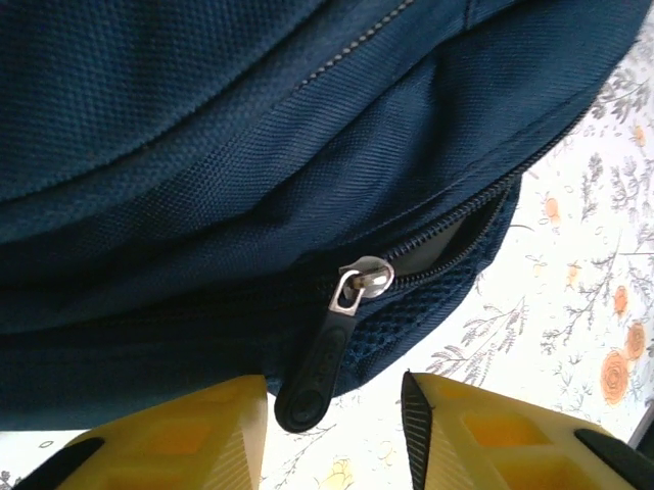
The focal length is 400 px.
### Forward gap along the approach axis between gripper tips and the navy-blue fabric backpack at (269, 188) in millimeters? Tell me briefly.
Looks like 13 mm.

### Side of the navy-blue fabric backpack with respect to the end effector: left or right? Tell me briefly.
Should be left.

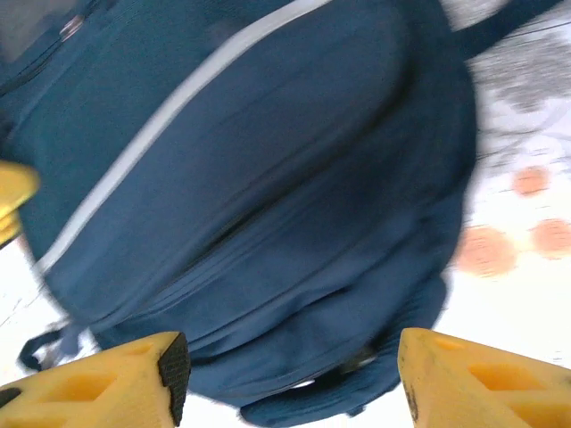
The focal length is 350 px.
### Forward gap along the approach axis between gripper tips and the bag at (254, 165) in millimeters? Tell me briefly.
Looks like 88 mm.

### Side of the bag with respect to the end effector: left or right? Tell me briefly.
Should be left.

